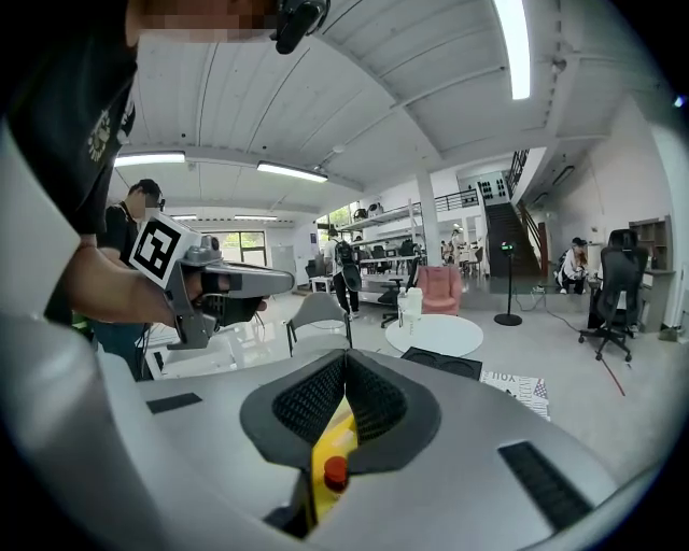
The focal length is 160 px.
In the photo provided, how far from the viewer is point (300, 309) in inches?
56.70

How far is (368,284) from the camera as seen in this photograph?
4.202m

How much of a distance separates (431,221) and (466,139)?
5.157 ft

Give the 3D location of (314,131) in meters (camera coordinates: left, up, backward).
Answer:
(0.430, 1.936, -1.849)

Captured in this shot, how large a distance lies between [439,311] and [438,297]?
0.315 metres

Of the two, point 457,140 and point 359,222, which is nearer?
point 457,140

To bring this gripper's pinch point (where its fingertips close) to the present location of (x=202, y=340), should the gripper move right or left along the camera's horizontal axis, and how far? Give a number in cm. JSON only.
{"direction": "left", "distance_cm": 16.0}

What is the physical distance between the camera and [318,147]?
7.343ft

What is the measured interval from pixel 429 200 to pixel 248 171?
3.411 m

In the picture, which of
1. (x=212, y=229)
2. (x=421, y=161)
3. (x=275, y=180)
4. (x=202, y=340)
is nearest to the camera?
(x=202, y=340)

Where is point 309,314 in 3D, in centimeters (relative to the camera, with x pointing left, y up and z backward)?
(33.4, -40.4, -145.2)

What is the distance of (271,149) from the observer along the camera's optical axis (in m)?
2.060

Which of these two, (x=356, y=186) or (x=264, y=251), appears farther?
(x=264, y=251)

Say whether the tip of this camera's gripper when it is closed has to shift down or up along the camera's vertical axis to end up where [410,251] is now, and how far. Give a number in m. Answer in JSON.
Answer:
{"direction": "up", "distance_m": 0.392}

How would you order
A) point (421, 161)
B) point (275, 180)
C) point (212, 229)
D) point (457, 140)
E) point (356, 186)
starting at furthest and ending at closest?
point (212, 229) → point (356, 186) → point (275, 180) → point (421, 161) → point (457, 140)

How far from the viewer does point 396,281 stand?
262.7 centimetres

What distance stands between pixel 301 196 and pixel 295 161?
156.2 cm

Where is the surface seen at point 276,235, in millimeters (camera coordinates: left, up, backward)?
(2434, 1249, -5384)

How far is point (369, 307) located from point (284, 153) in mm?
3300

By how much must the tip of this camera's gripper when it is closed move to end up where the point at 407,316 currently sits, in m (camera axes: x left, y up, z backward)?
(-0.276, -0.149, -0.568)

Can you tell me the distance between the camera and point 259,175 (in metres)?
2.751

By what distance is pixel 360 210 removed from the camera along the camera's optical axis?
3.692 metres

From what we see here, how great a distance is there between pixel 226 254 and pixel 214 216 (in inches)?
52.38

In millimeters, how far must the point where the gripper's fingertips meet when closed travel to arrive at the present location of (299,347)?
1282

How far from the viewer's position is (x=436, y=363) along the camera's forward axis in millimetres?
345

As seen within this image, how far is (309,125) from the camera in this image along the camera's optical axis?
1711 mm
